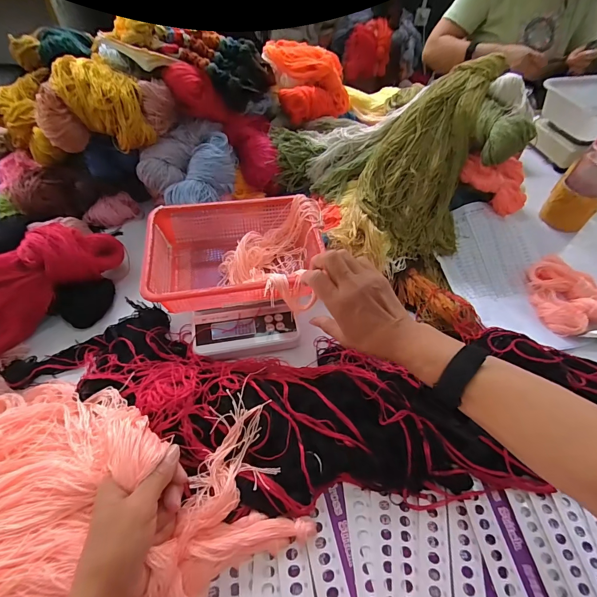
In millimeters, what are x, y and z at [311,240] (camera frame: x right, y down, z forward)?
(20, -89, 513)

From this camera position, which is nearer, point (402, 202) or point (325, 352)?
point (325, 352)

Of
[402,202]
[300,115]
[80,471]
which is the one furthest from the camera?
[300,115]

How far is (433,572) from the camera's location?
33.7 centimetres

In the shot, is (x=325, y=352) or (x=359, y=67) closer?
(x=325, y=352)

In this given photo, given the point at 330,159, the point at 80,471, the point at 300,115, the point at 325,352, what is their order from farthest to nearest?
1. the point at 300,115
2. the point at 330,159
3. the point at 325,352
4. the point at 80,471

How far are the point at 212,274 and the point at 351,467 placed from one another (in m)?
0.346

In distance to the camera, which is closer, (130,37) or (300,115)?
(130,37)

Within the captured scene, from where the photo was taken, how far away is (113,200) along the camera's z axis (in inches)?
25.36

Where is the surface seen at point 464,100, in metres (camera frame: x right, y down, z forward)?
(0.280, -0.335, 0.570)

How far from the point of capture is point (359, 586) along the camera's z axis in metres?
0.329

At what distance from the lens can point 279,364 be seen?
18.34 inches

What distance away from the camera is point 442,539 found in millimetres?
355

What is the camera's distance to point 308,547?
34.2 centimetres

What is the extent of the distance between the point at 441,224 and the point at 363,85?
190.2cm

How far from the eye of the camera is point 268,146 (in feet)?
2.133

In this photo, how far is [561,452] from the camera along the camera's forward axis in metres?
0.263

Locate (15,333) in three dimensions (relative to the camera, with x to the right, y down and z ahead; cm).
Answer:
(-39.4, 4.9, 47.0)

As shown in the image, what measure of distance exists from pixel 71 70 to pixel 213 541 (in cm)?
69.2

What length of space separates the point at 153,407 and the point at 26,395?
0.640 feet

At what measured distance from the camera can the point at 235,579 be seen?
329 mm

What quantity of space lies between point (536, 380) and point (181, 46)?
0.726m

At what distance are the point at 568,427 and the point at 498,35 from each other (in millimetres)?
1406
